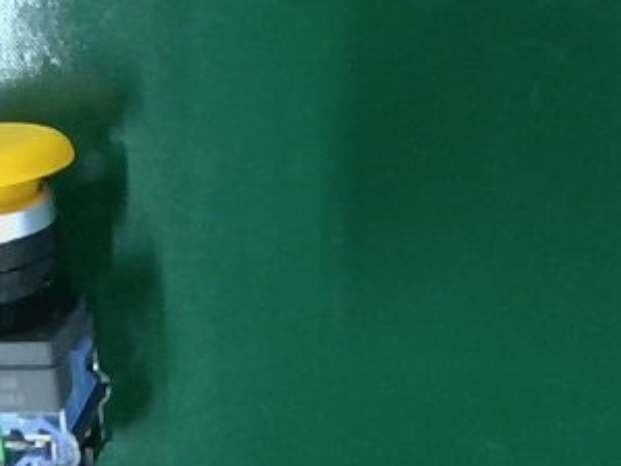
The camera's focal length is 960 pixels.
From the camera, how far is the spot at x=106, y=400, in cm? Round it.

About 22 centimetres.

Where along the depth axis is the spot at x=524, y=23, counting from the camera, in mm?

About 195 millimetres.

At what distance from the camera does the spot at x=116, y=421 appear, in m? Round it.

About 0.22 metres.

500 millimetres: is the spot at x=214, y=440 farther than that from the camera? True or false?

False.

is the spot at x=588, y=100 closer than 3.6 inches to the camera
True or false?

False.

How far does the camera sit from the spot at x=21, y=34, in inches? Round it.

About 8 inches.

